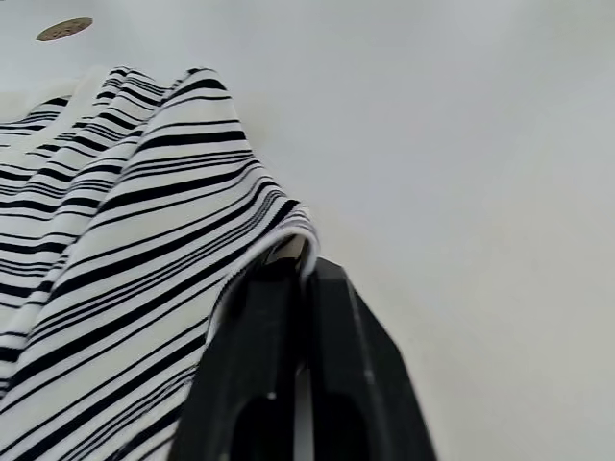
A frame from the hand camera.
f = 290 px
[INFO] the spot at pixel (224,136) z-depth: 130 mm.
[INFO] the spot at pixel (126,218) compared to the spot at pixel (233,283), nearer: The spot at pixel (233,283).
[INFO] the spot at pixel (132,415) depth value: 77 mm.
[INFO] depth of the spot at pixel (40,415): 77 mm.
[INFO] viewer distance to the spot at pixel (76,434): 76 mm.
